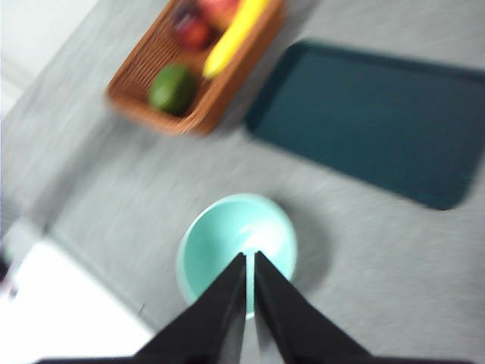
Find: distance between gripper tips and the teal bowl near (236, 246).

approximately 26.7cm

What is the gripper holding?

The gripper does not appear to be holding anything.

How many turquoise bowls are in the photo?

There is one turquoise bowl.

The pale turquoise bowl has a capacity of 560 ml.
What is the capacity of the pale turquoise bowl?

The pale turquoise bowl has a capacity of 560 ml.

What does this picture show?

A robot's view of a grey surface with a pale turquoise bowl, a dark rectangular tray or mat, and an orange-brown container holding fruit-like items, with dark gripper fingers at the bottom edge.

